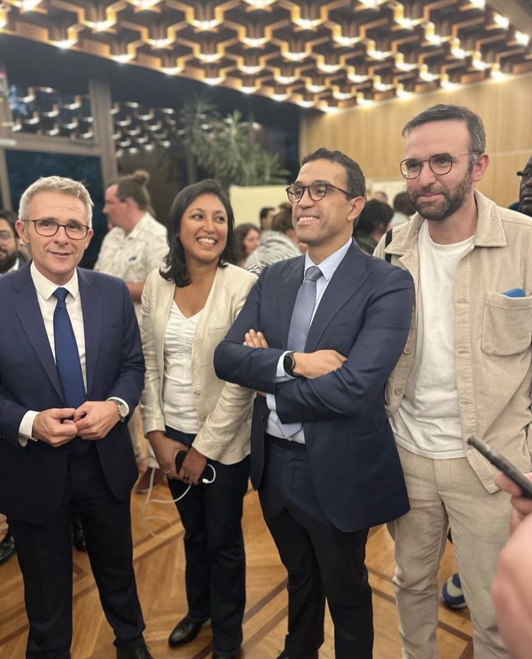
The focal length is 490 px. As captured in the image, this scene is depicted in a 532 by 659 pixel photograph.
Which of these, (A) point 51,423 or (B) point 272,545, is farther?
(B) point 272,545

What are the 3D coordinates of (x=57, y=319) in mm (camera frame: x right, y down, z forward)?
(-667, -31, 1556)

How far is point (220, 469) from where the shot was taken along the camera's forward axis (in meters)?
1.73

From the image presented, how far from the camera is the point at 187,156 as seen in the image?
8.60 m

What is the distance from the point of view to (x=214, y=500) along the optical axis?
1.75 m

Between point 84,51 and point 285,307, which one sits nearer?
point 285,307

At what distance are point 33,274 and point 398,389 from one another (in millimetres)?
1221

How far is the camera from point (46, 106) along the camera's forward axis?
268 inches

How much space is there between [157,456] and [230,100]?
869cm

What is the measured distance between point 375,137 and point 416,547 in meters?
9.58

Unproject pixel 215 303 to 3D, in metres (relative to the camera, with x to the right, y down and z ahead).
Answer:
(-0.18, -0.09, 1.76)

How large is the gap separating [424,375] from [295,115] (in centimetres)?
1015

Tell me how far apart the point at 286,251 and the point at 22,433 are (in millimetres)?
2453

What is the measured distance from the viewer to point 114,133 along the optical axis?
305 inches

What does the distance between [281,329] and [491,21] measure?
6.59m

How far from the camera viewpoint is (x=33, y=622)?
163 cm

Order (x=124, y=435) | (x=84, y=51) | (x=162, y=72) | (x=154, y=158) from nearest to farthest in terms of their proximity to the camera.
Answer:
(x=124, y=435) → (x=84, y=51) → (x=162, y=72) → (x=154, y=158)

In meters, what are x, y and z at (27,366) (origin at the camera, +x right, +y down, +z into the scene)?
(-0.73, 0.11, 1.49)

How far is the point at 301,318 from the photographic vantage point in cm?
150

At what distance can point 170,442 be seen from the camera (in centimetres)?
183

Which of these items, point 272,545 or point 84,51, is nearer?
point 272,545

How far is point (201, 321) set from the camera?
1.75 metres

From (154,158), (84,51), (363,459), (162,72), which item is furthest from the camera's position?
(154,158)
